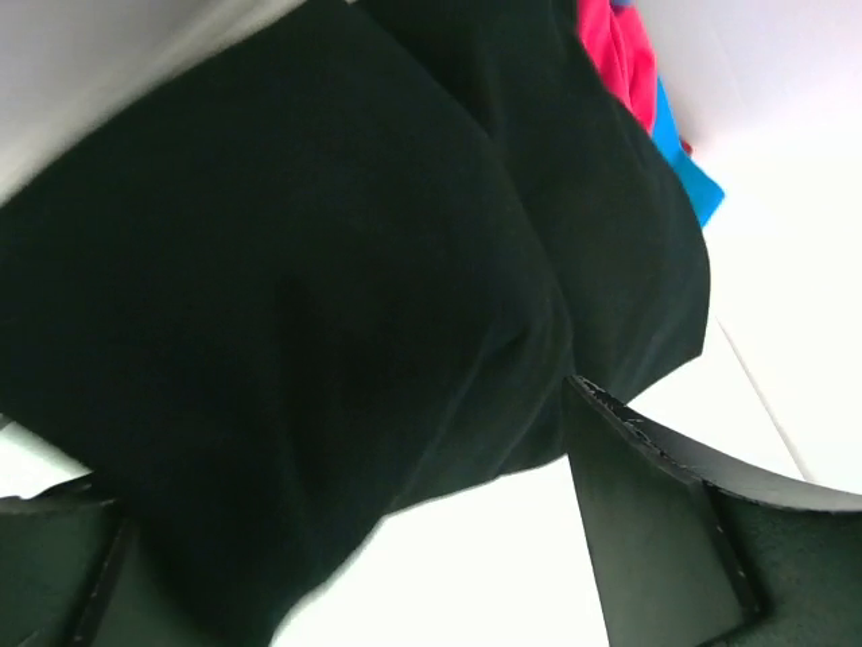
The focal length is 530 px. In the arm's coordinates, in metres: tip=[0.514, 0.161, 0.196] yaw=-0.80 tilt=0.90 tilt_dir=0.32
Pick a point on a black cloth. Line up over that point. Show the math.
Black cloth: at (306, 293)
Going straight down, the gripper lands at: (427, 386)
Gap right in the picture ~ -0.037 m
Gap up in the picture ~ 0.028 m
Picture right, in the arm's axes = (cos(yaw), sin(yaw)) = (cos(-0.80), sin(-0.80)) = (0.697, -0.717)
Picture up, in the arm's axes = (-sin(yaw), cos(yaw)) = (0.717, 0.697)
Move = gap right * picture right + gap up * picture up = -0.037 * (0.697, -0.717) + 0.028 * (0.717, 0.697) = (-0.006, 0.046) m
Target = tip + move = (0.514, 0.161) + (-0.006, 0.046) = (0.508, 0.207) m
Length of the move = sqrt((-0.006)**2 + 0.046**2) = 0.046 m
Lined up already (within 0.02 m)? 0.046 >= 0.02, so no
